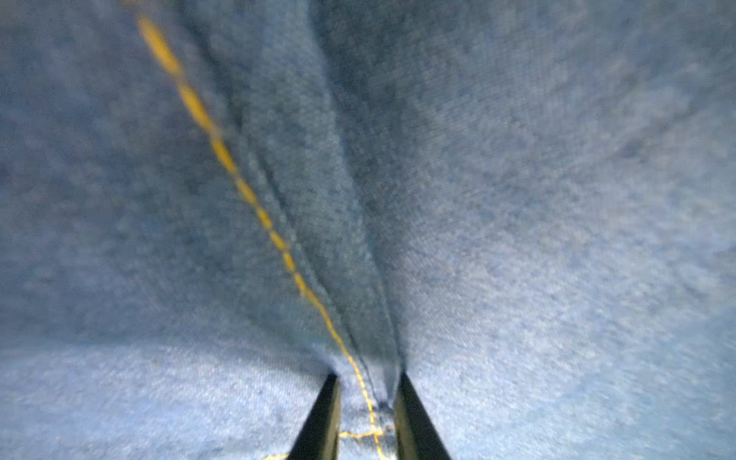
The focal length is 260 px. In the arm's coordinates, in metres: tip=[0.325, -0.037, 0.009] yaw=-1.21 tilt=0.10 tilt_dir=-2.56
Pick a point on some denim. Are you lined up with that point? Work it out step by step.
Denim: at (484, 158)
Where the gripper would land: (360, 385)
Offset right in the image ≈ 0.026 m
Offset up in the image ≈ 0.077 m
Image right, in the arm's axes = (cos(yaw), sin(yaw)) = (cos(-1.21), sin(-1.21)) = (0.353, -0.936)
Image up, in the arm's axes = (-sin(yaw), cos(yaw)) = (0.936, 0.353)
Move = offset right * image right + offset up * image up = 0.026 * (0.353, -0.936) + 0.077 * (0.936, 0.353) = (0.081, 0.003) m
Target = tip + move = (0.325, -0.037) + (0.081, 0.003) = (0.406, -0.034) m
Length of the move = sqrt(0.081^2 + 0.003^2) = 0.081 m
Lined up (within 0.02 m)? 0.081 >= 0.02, so no
